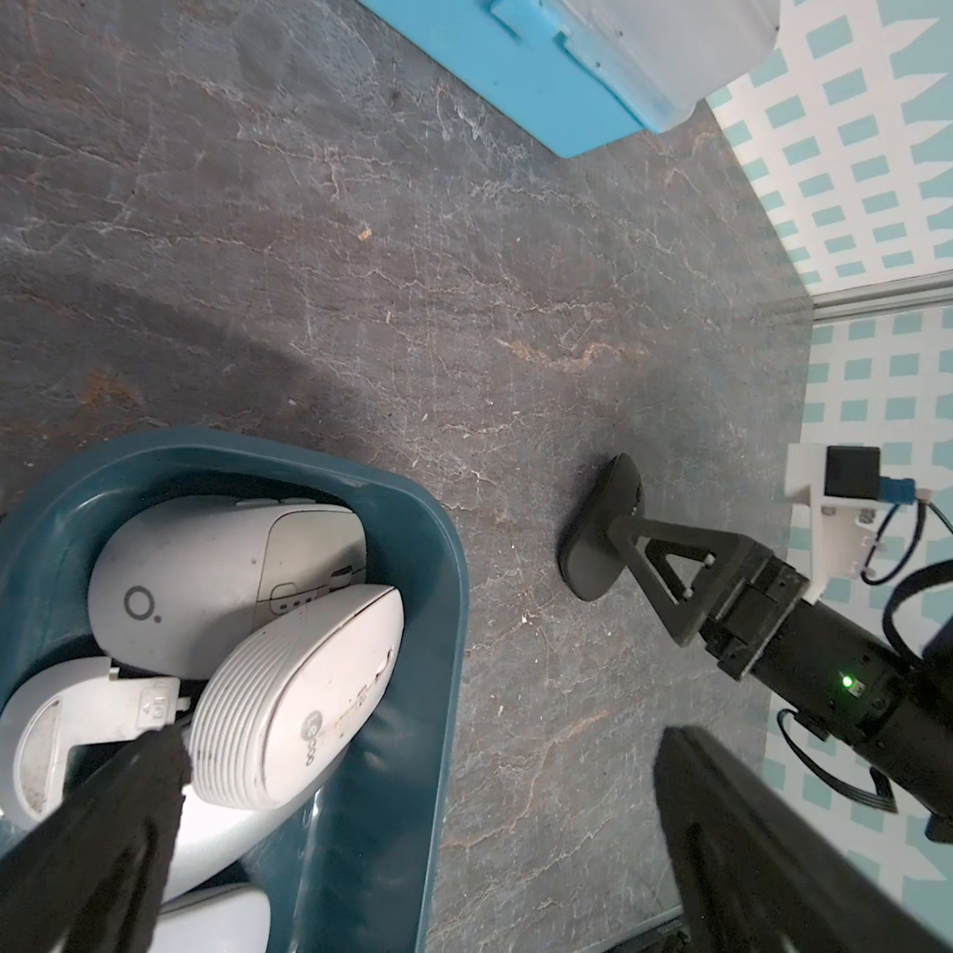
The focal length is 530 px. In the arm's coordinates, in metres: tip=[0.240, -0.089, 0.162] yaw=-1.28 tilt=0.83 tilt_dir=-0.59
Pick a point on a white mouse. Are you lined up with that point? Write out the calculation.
White mouse: at (206, 567)
Where the gripper would land if lowered vertically: (195, 626)
Error right in the image ≈ 0.004 m
Error up in the image ≈ 0.019 m
Image right, in the arm's axes = (cos(yaw), sin(yaw)) = (cos(-1.28), sin(-1.28)) = (0.287, -0.958)
Image up, in the arm's axes = (-sin(yaw), cos(yaw)) = (0.958, 0.287)
Move = error right × image right + error up × image up = 0.004 × (0.287, -0.958) + 0.019 × (0.958, 0.287) = (0.019, 0.002) m
New position = tip + move = (0.240, -0.089) + (0.019, 0.002) = (0.259, -0.087) m
Length of the move = √(0.019² + 0.002²) = 0.019 m
Lined up (within 0.02 m)? 0.019 < 0.02, so yes
